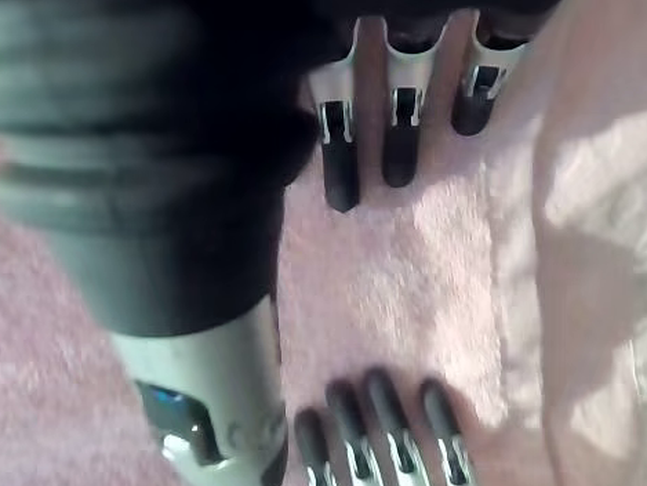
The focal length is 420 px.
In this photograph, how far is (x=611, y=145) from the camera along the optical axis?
17.5 centimetres

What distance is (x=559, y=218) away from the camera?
0.604 ft

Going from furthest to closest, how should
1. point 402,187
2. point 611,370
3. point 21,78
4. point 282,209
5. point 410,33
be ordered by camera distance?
1. point 611,370
2. point 402,187
3. point 410,33
4. point 282,209
5. point 21,78

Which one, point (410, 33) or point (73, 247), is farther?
point (410, 33)

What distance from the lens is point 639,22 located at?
16.1cm

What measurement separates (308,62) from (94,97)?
2.5 centimetres

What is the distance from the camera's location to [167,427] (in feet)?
0.229

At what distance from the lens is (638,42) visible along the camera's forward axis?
6.43 inches

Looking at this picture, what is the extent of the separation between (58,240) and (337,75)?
0.087 metres

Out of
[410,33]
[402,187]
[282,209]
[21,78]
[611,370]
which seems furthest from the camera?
[611,370]

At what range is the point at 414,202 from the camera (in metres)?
0.163

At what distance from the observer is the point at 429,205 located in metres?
0.165

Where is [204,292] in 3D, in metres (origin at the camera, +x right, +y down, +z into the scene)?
(-0.017, 0.007, 0.059)

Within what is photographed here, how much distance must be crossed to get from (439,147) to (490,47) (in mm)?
49

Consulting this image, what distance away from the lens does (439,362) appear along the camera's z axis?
6.81 inches

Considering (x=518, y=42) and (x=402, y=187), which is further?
(x=402, y=187)

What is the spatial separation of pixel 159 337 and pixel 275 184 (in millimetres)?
28

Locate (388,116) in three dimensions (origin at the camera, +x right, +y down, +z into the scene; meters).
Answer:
(0.022, -0.042, 0.139)

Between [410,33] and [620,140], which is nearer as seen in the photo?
[410,33]

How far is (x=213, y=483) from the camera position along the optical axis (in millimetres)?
77

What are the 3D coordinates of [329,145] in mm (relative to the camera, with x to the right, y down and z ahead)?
(2, -32, 135)

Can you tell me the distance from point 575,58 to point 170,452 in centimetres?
18.7

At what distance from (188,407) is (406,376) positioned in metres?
0.120
